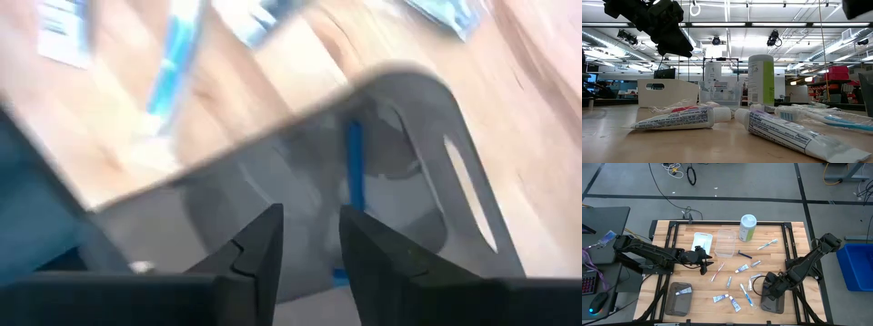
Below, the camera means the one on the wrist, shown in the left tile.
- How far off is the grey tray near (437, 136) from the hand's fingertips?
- approx. 121 millimeters
